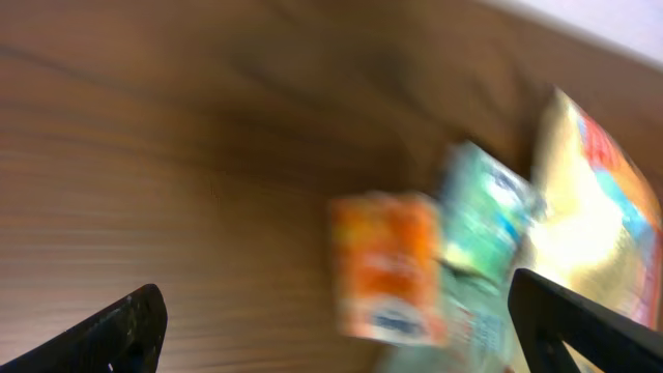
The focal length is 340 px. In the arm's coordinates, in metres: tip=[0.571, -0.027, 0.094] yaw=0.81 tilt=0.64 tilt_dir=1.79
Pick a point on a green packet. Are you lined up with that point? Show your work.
Green packet: at (487, 200)
Going straight down, the gripper lands at: (259, 262)
Error right in the image ≈ 0.131 m
Error up in the image ≈ 0.036 m
Image right, in the arm's axes = (cos(yaw), sin(yaw)) = (cos(0.81), sin(0.81)) = (0.689, 0.724)
Image up, in the arm's axes = (-sin(yaw), cos(yaw)) = (-0.724, 0.689)
Move = error right · image right + error up · image up = 0.131 · (0.689, 0.724) + 0.036 · (-0.724, 0.689) = (0.064, 0.120) m
Goal = tip + move = (0.571, -0.027) + (0.064, 0.120) = (0.635, 0.093) m
Length of the move = √(0.064² + 0.120²) = 0.136 m
Lined up (within 0.02 m)? 0.136 ≥ 0.02, so no
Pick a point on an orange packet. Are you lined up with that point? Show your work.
Orange packet: at (385, 224)
Going straight down, the gripper lands at: (259, 262)
Error right in the image ≈ 0.061 m
Error up in the image ≈ 0.023 m
Image right, in the arm's axes = (cos(yaw), sin(yaw)) = (cos(0.81), sin(0.81)) = (0.689, 0.724)
Image up, in the arm's axes = (-sin(yaw), cos(yaw)) = (-0.724, 0.689)
Move = error right · image right + error up · image up = 0.061 · (0.689, 0.724) + 0.023 · (-0.724, 0.689) = (0.025, 0.060) m
Goal = tip + move = (0.571, -0.027) + (0.025, 0.060) = (0.596, 0.033) m
Length of the move = √(0.025² + 0.060²) = 0.065 m
Lined up (within 0.02 m)? 0.065 ≥ 0.02, so no
